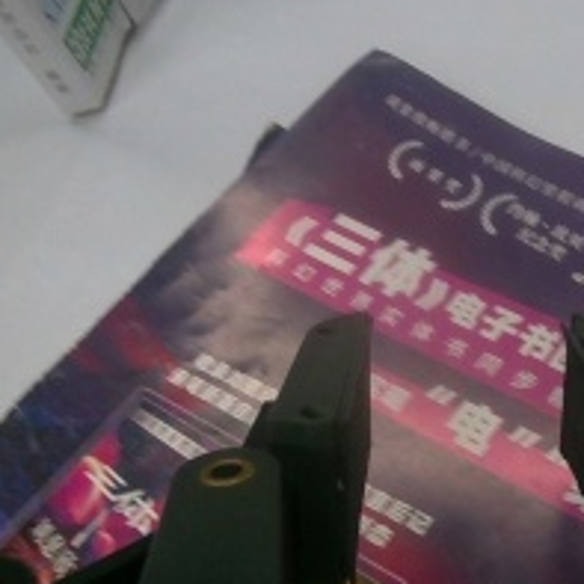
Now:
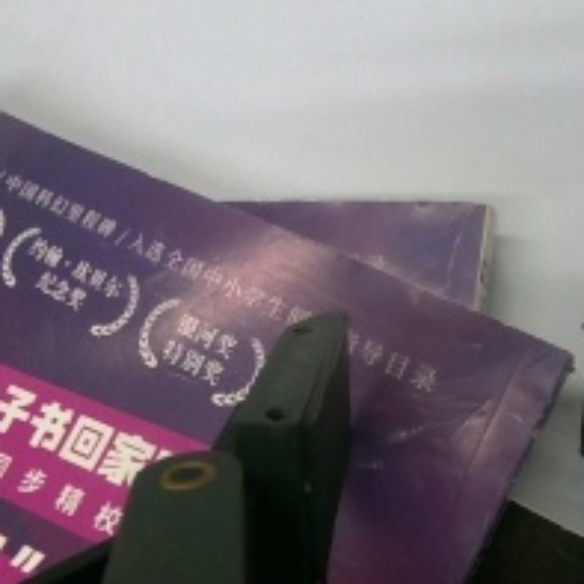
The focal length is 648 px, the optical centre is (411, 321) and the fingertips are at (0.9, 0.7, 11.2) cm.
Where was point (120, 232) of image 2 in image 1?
out of view
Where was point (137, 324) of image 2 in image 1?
out of view
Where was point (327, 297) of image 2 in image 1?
out of view
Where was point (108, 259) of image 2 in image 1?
out of view
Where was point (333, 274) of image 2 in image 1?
out of view
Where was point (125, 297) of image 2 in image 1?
out of view
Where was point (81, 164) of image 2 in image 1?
[552, 155]
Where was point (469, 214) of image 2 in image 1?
out of view
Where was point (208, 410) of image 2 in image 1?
out of view
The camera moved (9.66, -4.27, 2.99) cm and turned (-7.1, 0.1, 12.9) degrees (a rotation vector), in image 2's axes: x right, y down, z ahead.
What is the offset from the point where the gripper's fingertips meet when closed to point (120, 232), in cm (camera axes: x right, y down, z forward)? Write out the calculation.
In image 1: out of view, so can't triangulate
Depth ≈ 13.4 cm
Right of the camera = (x - centre x) * depth / focal length = (120 - 411) * 13.4 / 648 = -6.0 cm
Down from the camera = (y - centre y) * depth / focal length = (232 - 321) * 13.4 / 648 = -1.8 cm
From the fingertips = (right, down, depth) - fingertips = (-6.0, -1.8, 13.4) - (0.9, 0.7, 11.2) = (-6.9, -2.5, 2.2) cm
Would closing now pinch that exact spot? no
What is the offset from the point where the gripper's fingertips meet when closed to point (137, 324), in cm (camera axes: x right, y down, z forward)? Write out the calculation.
In image 1: out of view, so can't triangulate
Depth ≈ 12.6 cm
Right of the camera = (x - centre x) * depth / focal length = (137 - 411) * 12.6 / 648 = -5.3 cm
Down from the camera = (y - centre y) * depth / focal length = (324 - 321) * 12.6 / 648 = 0.1 cm
From the fingertips = (right, down, depth) - fingertips = (-5.3, 0.1, 12.6) - (0.9, 0.7, 11.2) = (-6.2, -0.6, 1.4) cm
Would closing now pinch that exact spot? no
